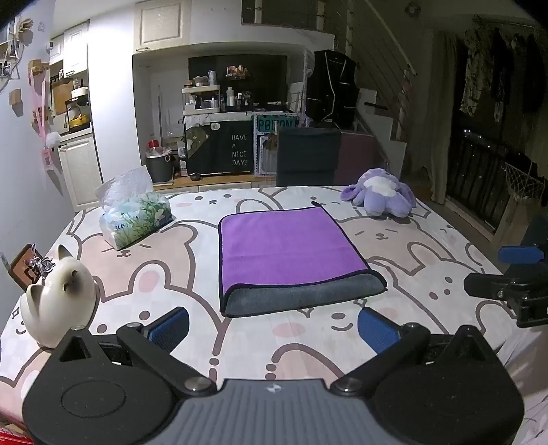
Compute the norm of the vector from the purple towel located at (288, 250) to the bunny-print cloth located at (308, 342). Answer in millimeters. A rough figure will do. 225 millimeters.
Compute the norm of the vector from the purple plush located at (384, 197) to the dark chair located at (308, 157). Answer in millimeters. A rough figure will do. 830 millimeters.
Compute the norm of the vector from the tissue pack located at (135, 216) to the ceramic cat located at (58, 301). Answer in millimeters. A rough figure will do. 289 millimeters.
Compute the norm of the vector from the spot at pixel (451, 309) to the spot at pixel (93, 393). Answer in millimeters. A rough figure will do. 539 millimeters.
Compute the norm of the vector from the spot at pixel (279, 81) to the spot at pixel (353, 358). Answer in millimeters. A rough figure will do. 2566 millimeters.
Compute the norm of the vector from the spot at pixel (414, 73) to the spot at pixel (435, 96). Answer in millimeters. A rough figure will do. 690 millimeters.
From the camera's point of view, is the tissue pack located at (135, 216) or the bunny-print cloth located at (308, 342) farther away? The tissue pack.
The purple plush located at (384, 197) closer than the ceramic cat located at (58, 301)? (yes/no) No.
